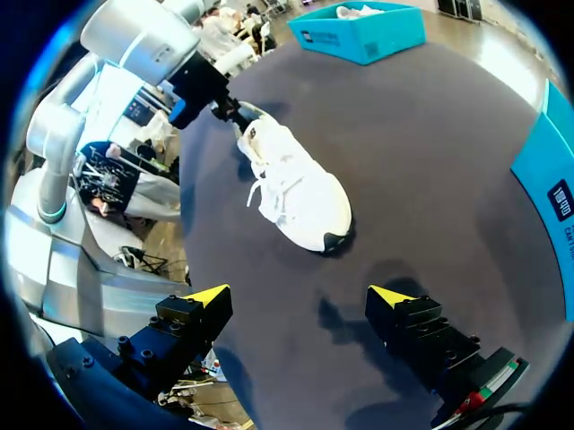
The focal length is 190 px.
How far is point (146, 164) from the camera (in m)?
2.256
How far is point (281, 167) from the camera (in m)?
0.230
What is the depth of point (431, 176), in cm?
21.9
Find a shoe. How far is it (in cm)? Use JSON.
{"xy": [303, 199], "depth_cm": 21.9}
